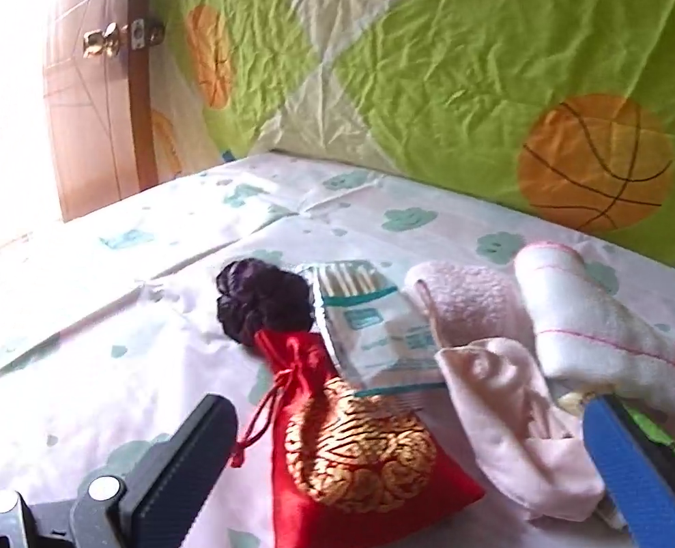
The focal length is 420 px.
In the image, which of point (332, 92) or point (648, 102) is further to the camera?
point (332, 92)

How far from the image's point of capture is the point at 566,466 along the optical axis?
13.5 cm

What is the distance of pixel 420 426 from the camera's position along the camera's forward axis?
0.17m

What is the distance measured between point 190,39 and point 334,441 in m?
0.66

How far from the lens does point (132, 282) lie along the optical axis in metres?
0.30

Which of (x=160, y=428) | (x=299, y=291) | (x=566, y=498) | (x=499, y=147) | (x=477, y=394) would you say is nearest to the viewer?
(x=566, y=498)

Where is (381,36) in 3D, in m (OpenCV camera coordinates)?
(0.038, -0.249, 0.386)

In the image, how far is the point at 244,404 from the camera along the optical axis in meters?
0.21

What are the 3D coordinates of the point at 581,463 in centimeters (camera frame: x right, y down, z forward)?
(9.4, 7.7, 13.3)

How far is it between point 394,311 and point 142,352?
15.7 centimetres

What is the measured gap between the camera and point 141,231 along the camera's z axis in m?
0.38

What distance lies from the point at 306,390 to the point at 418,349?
5.6cm

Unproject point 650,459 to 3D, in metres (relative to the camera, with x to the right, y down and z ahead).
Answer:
(0.065, 0.040, 0.064)

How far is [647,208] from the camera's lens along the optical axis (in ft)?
1.00

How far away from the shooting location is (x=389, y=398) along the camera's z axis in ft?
0.57

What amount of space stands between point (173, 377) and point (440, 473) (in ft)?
0.51

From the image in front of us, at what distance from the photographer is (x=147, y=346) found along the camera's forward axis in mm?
241

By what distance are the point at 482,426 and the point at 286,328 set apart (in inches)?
4.59

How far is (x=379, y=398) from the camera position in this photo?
17.2 centimetres

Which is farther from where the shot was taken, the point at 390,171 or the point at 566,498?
the point at 390,171

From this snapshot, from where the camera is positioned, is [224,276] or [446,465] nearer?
[446,465]

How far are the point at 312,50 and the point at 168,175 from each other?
19.66 inches

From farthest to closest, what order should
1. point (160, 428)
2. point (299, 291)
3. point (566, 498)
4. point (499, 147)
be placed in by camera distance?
point (499, 147) → point (299, 291) → point (160, 428) → point (566, 498)
